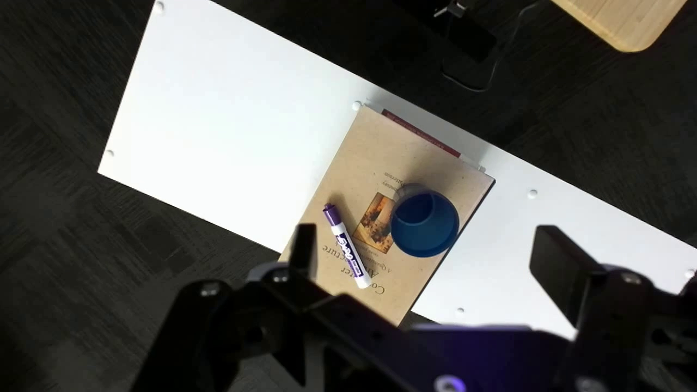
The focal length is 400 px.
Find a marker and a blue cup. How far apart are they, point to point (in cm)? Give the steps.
Marker: pixel (361, 276), depth ≈ 52.0 cm
Blue cup: pixel (425, 221), depth ≈ 51.3 cm
Gap in the image plane ≈ 10.9 cm
Depth gap = 52.0 - 51.3 = 0.7 cm
Total distance = √(gap in the image plane² + depth gap²) = √(10.9² + 0.7²) = 10.9 cm
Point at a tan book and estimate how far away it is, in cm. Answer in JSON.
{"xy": [385, 158], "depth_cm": 49.9}
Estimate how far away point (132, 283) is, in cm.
133.5
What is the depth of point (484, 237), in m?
0.628
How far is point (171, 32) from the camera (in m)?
0.550
